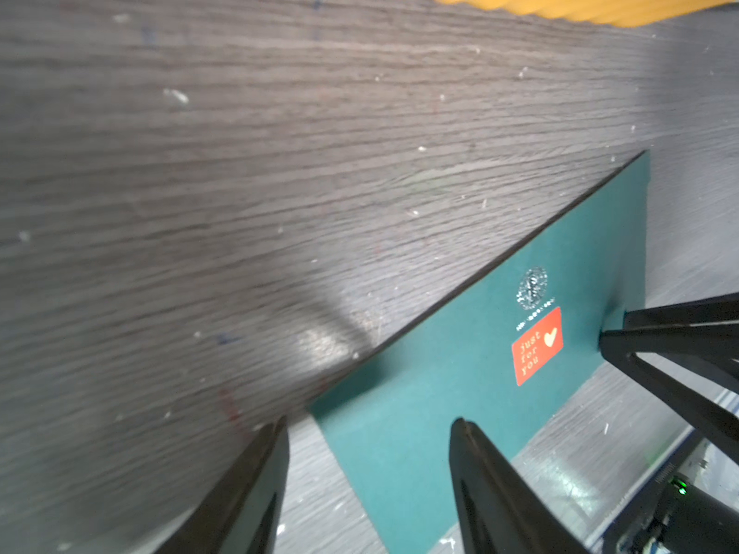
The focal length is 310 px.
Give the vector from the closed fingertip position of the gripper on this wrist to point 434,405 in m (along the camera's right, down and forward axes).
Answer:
(0.029, 0.001, 0.032)

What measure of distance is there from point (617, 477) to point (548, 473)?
0.123m

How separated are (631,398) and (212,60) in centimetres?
31.8

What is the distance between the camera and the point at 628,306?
0.202 meters

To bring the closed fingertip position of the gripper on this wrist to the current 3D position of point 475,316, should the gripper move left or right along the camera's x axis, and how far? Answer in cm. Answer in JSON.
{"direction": "right", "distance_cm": 4.6}

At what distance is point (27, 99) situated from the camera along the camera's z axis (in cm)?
5.4

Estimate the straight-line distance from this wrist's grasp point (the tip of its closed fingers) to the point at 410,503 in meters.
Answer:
0.059

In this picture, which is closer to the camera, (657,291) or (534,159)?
(534,159)

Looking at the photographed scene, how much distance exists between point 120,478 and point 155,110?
8.3 centimetres

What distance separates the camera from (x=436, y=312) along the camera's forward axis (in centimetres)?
11.8

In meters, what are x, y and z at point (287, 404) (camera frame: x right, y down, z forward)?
(-0.025, 0.036, 0.096)

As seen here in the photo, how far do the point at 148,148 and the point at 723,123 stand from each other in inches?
13.31

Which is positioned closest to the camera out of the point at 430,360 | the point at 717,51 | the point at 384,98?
the point at 384,98

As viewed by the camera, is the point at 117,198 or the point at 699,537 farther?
the point at 699,537

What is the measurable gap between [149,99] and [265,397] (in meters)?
0.075

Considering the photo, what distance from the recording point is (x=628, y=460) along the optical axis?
269 mm

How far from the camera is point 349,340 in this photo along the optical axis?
0.334 ft

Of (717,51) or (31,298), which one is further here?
(717,51)

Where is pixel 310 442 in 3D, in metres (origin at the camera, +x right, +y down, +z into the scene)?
(-0.020, 0.051, 0.103)

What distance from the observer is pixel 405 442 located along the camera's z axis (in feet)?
0.409

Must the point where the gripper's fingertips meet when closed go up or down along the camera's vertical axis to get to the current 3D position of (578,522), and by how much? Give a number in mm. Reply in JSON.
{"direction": "down", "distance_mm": 125}

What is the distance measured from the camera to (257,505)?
7.5 cm

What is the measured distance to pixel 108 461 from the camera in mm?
74

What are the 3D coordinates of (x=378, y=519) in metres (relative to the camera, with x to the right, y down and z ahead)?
(0.003, 0.090, 0.126)

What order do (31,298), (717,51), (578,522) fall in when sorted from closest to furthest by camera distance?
1. (31,298)
2. (717,51)
3. (578,522)

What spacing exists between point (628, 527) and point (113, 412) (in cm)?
37.8

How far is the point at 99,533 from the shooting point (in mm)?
77
